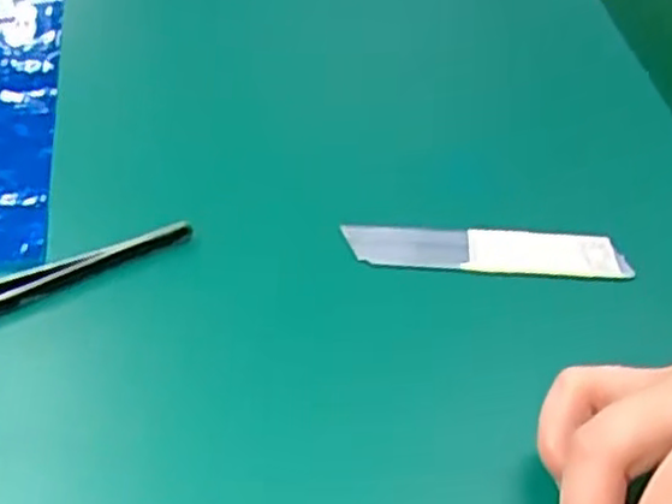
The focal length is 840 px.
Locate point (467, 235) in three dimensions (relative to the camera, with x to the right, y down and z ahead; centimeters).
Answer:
(4.7, -0.6, 29.9)

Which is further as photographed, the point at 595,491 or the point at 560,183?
the point at 560,183

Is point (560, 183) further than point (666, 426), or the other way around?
point (560, 183)

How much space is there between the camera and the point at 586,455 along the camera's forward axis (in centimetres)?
20.0

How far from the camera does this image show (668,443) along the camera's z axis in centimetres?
20.0

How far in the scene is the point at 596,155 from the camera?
0.525 metres

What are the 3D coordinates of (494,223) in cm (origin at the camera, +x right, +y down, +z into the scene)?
(10.0, -1.8, 52.6)

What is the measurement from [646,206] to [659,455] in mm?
394

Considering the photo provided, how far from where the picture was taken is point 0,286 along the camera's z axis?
28.5cm

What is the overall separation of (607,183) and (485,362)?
0.144 metres

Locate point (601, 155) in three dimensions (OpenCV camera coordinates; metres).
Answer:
(0.169, -0.061, 0.531)

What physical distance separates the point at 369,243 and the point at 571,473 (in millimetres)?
123

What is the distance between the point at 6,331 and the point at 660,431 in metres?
0.210

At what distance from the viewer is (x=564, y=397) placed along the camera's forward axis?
0.737ft

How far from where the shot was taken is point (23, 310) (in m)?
0.287

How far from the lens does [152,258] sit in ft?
0.995

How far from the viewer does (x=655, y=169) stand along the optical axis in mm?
551

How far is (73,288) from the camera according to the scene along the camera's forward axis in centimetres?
29.3
